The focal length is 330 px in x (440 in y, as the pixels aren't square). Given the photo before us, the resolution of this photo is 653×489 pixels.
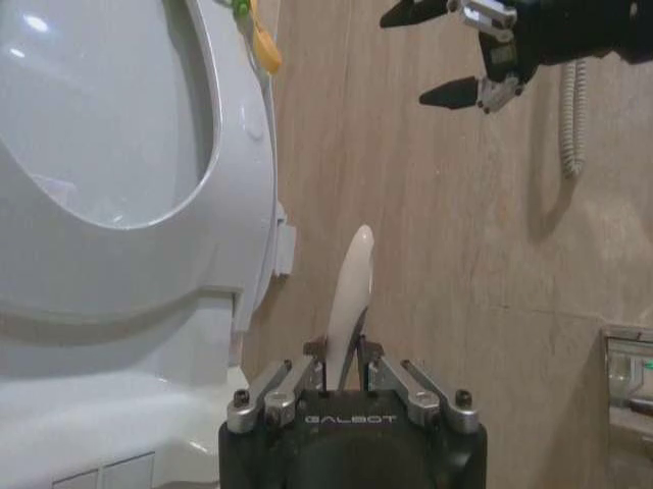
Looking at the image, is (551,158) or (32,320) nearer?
(32,320)

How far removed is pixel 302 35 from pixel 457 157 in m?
0.54

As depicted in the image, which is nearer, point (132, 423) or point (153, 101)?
point (132, 423)

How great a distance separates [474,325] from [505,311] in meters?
0.05

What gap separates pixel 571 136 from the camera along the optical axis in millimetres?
499

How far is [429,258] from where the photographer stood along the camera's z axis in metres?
0.64

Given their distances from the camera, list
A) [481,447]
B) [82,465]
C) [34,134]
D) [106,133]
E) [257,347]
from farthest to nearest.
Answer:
[257,347], [106,133], [34,134], [82,465], [481,447]

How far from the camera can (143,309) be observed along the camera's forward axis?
12.66 inches

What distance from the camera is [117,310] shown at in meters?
0.30

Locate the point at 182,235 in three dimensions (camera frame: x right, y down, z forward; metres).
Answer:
(-0.153, -0.011, 0.339)

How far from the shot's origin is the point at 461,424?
0.12m

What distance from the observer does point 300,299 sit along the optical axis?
31.91 inches

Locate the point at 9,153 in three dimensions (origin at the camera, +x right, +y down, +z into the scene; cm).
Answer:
(-22.8, -5.2, 23.3)

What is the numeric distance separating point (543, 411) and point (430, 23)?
23.56 inches

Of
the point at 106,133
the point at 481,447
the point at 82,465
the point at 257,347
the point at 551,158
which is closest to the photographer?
the point at 481,447

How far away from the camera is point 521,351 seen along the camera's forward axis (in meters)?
0.53

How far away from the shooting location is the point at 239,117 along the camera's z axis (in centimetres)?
40.8

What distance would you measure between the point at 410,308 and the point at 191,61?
48.7 cm

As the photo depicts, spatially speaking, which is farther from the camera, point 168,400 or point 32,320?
point 168,400

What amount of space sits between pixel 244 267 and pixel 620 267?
52.5 cm

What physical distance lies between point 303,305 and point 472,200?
16.49 inches

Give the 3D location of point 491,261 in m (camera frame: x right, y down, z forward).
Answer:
(0.280, 0.014, 0.573)

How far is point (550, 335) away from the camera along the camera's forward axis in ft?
1.67
